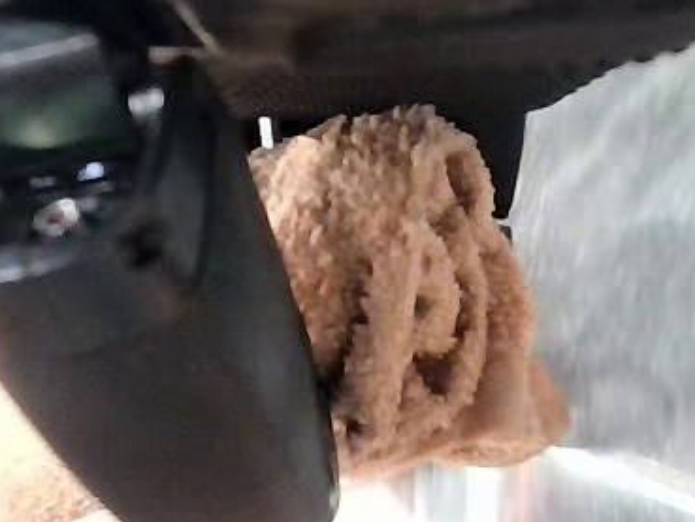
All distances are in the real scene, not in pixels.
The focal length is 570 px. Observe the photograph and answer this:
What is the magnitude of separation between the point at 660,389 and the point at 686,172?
168mm

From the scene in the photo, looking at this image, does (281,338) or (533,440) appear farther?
(533,440)

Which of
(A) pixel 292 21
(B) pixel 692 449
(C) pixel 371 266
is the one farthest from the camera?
(B) pixel 692 449

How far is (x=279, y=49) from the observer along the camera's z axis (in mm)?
57

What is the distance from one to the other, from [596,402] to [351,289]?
44.2 cm

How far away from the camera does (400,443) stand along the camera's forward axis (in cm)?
9.5

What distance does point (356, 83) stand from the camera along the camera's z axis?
0.076 m

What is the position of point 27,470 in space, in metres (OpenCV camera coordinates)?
(-0.079, 0.051, 0.139)

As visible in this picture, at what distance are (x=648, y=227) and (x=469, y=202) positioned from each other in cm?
43.1

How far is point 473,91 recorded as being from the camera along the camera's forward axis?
0.253ft

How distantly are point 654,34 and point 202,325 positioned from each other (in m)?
0.056

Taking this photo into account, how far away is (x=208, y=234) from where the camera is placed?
0.061 meters

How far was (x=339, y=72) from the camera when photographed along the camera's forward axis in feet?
0.201

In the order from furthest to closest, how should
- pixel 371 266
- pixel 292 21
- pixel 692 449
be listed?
1. pixel 692 449
2. pixel 371 266
3. pixel 292 21

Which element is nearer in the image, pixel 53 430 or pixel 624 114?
pixel 53 430

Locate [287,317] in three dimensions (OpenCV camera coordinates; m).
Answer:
(-0.008, 0.007, 0.075)

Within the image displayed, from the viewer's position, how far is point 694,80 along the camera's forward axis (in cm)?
45.0

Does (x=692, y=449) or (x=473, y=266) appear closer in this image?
(x=473, y=266)

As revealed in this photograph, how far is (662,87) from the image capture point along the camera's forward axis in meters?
0.465

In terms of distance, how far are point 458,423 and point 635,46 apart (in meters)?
0.064

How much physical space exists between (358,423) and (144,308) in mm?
46

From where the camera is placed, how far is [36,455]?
0.136 meters

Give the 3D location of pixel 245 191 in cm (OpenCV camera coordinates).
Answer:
(-1.2, -0.8, 6.8)
